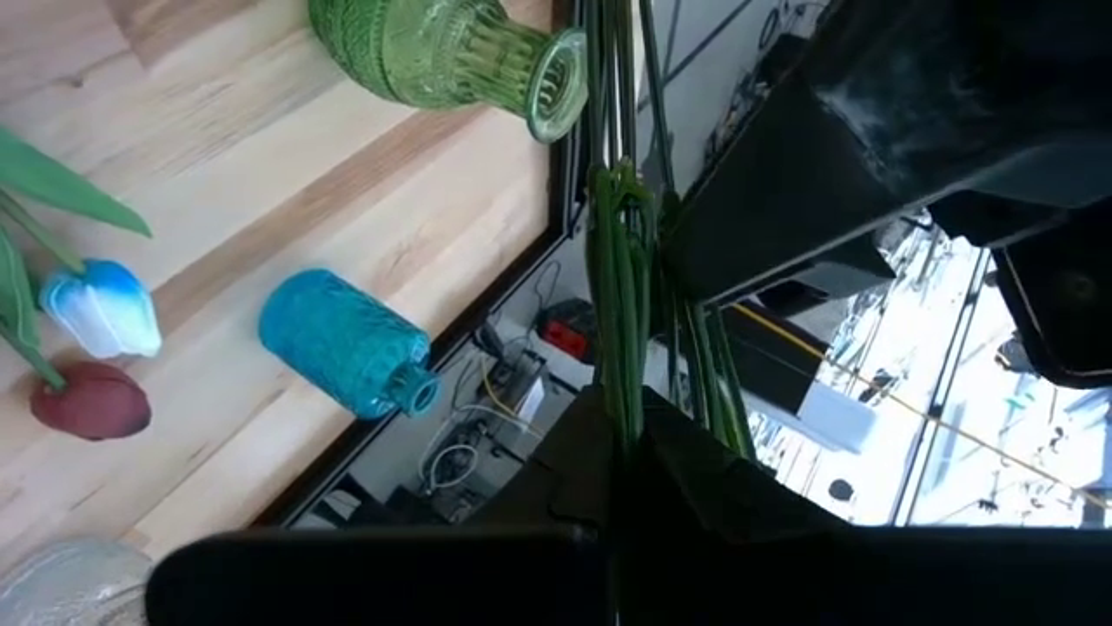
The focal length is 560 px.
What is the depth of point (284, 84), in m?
0.277
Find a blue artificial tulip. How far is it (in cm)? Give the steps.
Position in the image: (98, 303)
Edges: (66, 270), (150, 355)
Apparent span = √((150 − 66)² + (355 − 270)²) = 120 px
Actual span ≈ 4.7 cm
Distance = focal length × actual span / apparent span = 560 × 4.7 / 120 = 21.9 cm
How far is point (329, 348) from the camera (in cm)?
32.2
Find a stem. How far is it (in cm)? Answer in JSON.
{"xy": [32, 228], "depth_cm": 20.5}
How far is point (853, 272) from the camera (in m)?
0.142
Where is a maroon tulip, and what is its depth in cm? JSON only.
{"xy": [98, 409], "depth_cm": 24.8}
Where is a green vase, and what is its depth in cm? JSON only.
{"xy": [438, 53], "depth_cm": 24.5}
